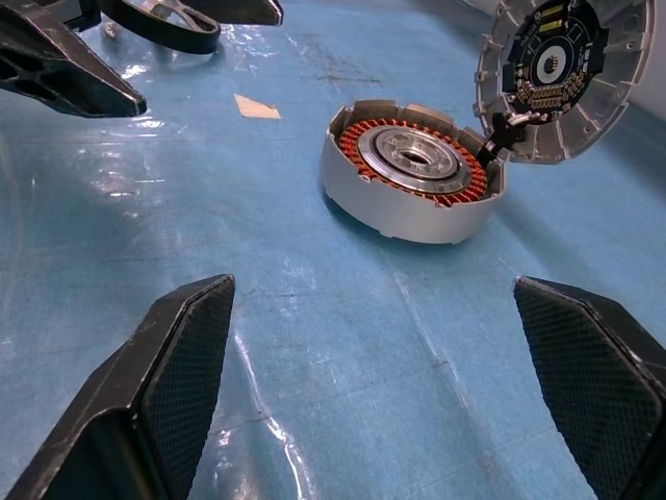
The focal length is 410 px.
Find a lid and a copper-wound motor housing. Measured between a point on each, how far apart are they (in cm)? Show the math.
Lid: pixel (565, 61), depth ~ 19.6 cm
Copper-wound motor housing: pixel (401, 169), depth ~ 21.3 cm
Difference across the image ~ 9.0 cm
Depth difference = 21.3 - 19.6 = 1.7 cm
Total distance = sqrt(difference across the image**2 + depth difference**2) = sqrt(9.0**2 + 1.7**2) = 9.2 cm
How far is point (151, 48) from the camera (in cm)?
31.5
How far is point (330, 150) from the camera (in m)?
0.215
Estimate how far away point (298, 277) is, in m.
0.186
